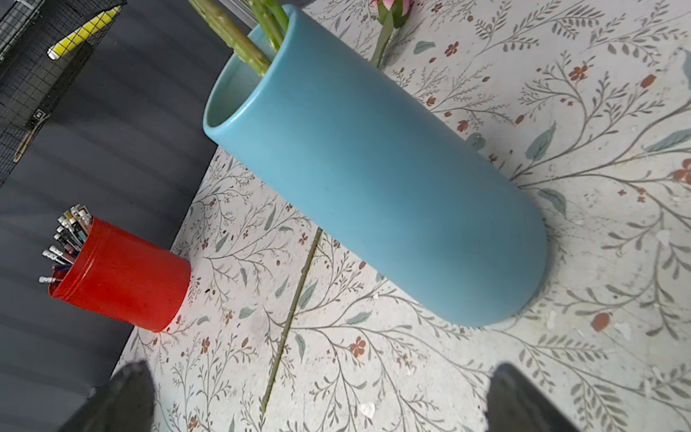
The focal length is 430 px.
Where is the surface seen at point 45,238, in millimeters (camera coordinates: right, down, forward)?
(-477, 31, 664)

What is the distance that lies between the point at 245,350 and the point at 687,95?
426mm

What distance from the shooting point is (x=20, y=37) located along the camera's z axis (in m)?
0.60

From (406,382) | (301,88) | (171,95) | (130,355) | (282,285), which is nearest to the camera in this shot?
(301,88)

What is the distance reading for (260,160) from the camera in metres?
0.19

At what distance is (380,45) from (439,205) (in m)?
0.34

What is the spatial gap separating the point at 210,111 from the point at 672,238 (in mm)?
254

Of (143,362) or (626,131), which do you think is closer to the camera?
(626,131)

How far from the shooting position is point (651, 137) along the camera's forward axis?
10.73 inches

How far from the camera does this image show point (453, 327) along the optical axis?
31.9 centimetres

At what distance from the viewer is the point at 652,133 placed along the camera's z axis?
27.3cm

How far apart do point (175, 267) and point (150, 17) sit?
45.6 cm

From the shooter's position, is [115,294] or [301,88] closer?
[301,88]

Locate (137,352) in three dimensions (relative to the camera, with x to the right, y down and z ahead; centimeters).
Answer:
(-31.0, 18.5, 65.4)

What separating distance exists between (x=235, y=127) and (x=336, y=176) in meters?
0.05

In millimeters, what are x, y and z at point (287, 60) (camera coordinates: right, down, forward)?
(-24, -60, 167)

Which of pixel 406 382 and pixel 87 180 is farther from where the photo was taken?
pixel 87 180

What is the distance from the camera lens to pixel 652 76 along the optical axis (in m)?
0.29

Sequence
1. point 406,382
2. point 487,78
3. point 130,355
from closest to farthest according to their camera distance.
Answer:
point 406,382 → point 487,78 → point 130,355

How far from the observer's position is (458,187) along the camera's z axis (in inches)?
8.89

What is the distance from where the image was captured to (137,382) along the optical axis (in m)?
0.09

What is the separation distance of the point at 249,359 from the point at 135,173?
0.45m

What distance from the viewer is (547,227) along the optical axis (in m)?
0.30
